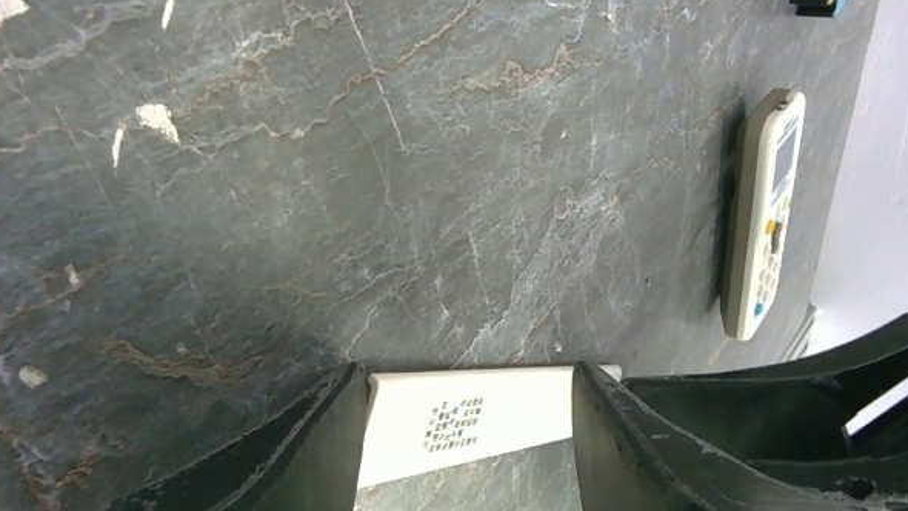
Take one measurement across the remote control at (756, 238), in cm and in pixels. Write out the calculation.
True size ≈ 13.2 cm
Endpoints: (742, 339), (777, 90)
Size in pixels = sqrt((777 - 742)^2 + (339 - 90)^2) = 251 px
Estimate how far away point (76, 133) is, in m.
0.093
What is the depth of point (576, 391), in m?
0.136
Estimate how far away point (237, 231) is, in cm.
11.8
